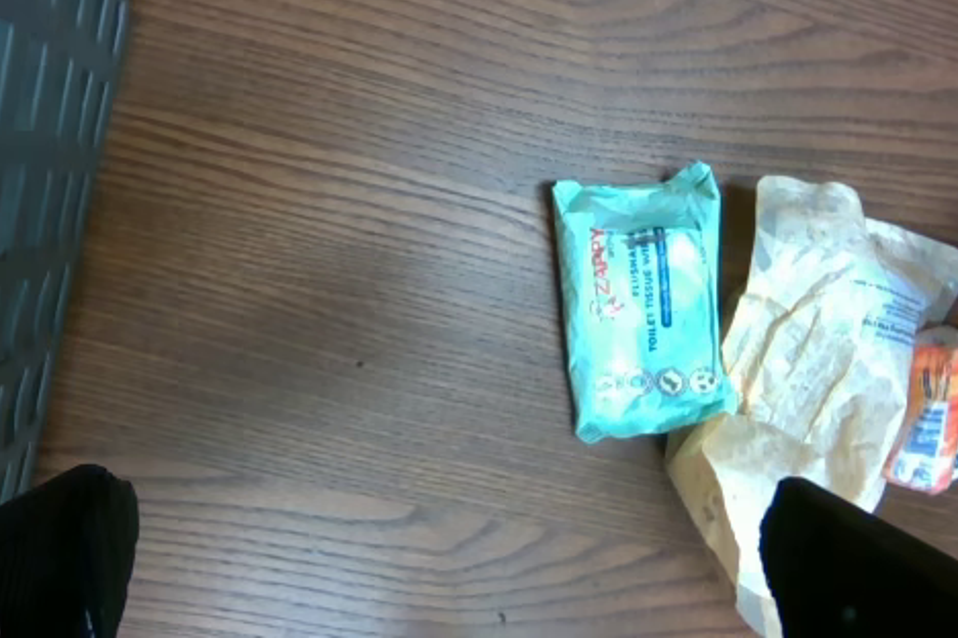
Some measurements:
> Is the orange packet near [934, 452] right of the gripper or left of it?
Right.
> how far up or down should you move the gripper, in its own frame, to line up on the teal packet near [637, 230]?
Down: 4.5 centimeters.
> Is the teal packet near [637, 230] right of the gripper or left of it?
Right.
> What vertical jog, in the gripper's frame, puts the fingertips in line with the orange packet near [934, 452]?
Down: 14.0 centimeters.
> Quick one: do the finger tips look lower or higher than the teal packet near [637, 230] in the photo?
Lower.
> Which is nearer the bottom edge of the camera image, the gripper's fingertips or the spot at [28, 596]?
The spot at [28, 596].
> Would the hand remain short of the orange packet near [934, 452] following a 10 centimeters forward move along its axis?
Yep.
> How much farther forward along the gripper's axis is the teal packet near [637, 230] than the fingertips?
About 21.3 centimeters.
